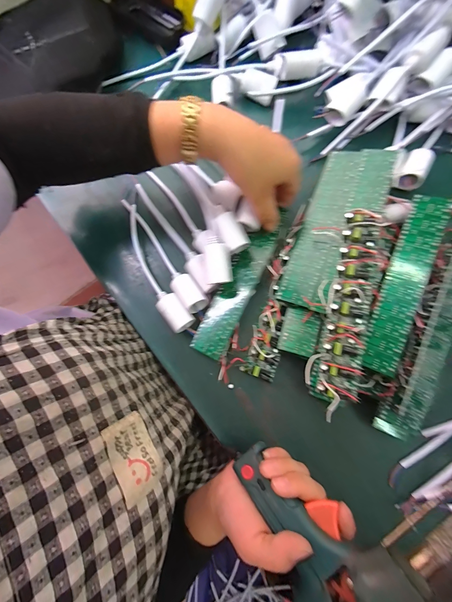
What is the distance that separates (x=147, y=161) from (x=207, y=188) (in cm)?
10.5

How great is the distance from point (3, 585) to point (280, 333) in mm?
279

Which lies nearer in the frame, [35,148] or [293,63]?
[35,148]

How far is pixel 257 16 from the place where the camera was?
36.6 centimetres

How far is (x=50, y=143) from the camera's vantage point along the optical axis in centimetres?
24.2

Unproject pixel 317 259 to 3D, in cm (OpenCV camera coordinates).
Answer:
(10.3, -4.7, 30.6)

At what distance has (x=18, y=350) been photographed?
183mm

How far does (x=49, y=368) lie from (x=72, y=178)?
0.212 m

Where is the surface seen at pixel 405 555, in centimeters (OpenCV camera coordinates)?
(12.9, 18.3, 19.5)

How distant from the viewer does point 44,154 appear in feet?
0.827

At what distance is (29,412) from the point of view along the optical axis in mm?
168

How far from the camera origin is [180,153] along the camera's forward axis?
0.825 ft

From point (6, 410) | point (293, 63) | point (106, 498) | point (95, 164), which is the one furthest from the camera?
point (293, 63)

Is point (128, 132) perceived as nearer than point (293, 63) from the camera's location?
Yes

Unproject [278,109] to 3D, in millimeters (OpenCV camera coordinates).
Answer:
(68, -252, 355)

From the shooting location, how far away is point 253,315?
33.7 centimetres

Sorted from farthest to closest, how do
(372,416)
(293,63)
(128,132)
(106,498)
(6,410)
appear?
(293,63), (372,416), (128,132), (106,498), (6,410)

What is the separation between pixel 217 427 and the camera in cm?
31.3

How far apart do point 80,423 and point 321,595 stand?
0.214m

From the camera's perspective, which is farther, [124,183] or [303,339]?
[124,183]

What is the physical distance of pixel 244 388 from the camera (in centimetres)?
31.9

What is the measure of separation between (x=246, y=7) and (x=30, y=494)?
1.911 ft

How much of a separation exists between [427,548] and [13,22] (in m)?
0.719
